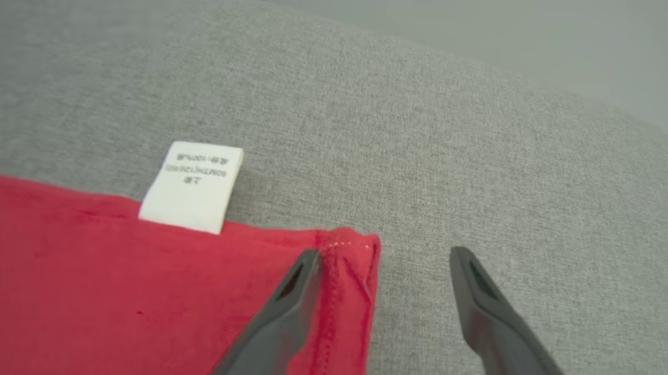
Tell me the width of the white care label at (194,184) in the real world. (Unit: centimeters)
2.6 cm
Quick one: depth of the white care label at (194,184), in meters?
0.107 m
